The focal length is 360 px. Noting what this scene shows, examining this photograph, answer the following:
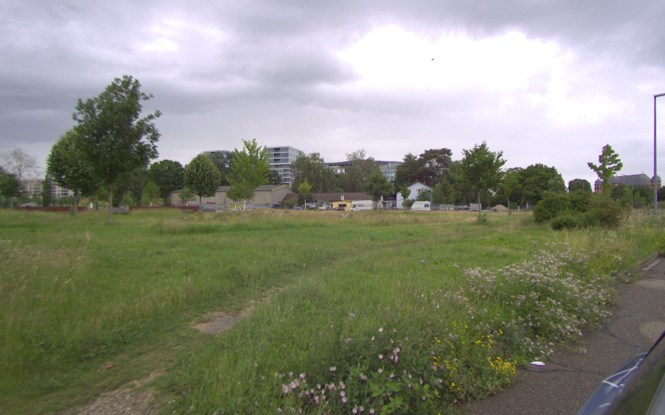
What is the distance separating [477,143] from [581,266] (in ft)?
62.4

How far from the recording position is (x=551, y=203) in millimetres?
21671

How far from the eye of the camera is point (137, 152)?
23.0 m

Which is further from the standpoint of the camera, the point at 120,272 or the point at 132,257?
the point at 132,257

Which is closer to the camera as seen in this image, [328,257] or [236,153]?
[328,257]

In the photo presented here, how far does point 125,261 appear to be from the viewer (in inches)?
315

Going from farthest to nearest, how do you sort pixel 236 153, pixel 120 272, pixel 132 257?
1. pixel 236 153
2. pixel 132 257
3. pixel 120 272

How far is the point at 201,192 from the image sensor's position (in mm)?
43896

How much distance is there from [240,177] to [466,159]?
64.5ft

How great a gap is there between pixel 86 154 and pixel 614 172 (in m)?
34.9

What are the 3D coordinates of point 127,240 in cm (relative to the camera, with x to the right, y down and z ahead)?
(-801, 125, 1376)

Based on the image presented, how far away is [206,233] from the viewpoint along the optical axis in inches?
670

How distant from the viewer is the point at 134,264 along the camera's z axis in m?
7.72

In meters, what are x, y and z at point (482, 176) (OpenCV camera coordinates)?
(9.78, -1.95, 23.25)

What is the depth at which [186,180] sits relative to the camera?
43.6 meters

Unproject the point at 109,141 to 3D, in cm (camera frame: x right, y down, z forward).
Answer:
(-1355, -383, 2141)

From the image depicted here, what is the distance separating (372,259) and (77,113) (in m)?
21.0

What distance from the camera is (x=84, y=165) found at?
2081 centimetres

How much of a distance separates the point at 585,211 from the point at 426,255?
14438mm

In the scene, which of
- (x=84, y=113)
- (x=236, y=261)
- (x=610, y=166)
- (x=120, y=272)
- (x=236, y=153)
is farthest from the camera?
(x=236, y=153)

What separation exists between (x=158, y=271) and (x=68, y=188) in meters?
30.8

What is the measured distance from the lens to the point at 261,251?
9.66m

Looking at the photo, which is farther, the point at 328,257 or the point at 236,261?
the point at 328,257
